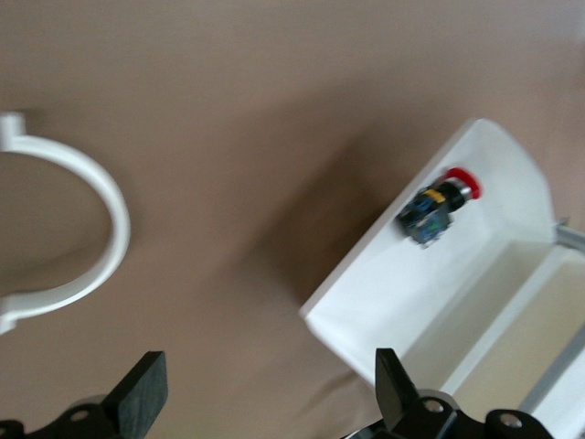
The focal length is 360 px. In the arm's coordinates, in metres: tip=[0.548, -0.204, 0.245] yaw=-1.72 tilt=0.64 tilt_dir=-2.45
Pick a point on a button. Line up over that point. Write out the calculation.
Button: pixel (440, 202)
Going straight down, the gripper lands at: (163, 184)
Offset right in the image ≈ 0.203 m
Offset up in the image ≈ -0.002 m
Image right, in the arm's axes = (cos(yaw), sin(yaw)) = (cos(-1.72), sin(-1.72)) = (-0.149, -0.989)
Image up, in the arm's axes = (-sin(yaw), cos(yaw)) = (0.989, -0.149)
Move = offset right × image right + offset up × image up = 0.203 × (-0.149, -0.989) + (-0.002) × (0.989, -0.149) = (-0.032, -0.200) m
Goal = tip + move = (0.548, -0.204) + (-0.032, -0.200) = (0.516, -0.404) m
Length of the move = √((-0.032)² + (-0.200)²) = 0.203 m
Lined up before the move (within 0.02 m)? 0.203 ≥ 0.02, so no
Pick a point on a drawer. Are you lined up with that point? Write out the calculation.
Drawer: pixel (393, 283)
Going straight down, the gripper lands at: (163, 184)
Offset right in the image ≈ 0.187 m
Offset up in the image ≈ -0.102 m
Image right, in the arm's axes = (cos(yaw), sin(yaw)) = (cos(-1.72), sin(-1.72)) = (-0.149, -0.989)
Image up, in the arm's axes = (-sin(yaw), cos(yaw)) = (0.989, -0.149)
Move = offset right × image right + offset up × image up = 0.187 × (-0.149, -0.989) + (-0.102) × (0.989, -0.149) = (-0.129, -0.170) m
Goal = tip + move = (0.548, -0.204) + (-0.129, -0.170) = (0.419, -0.374) m
Length of the move = √((-0.129)² + (-0.170)²) = 0.213 m
Lined up (within 0.02 m)? 0.213 ≥ 0.02, so no
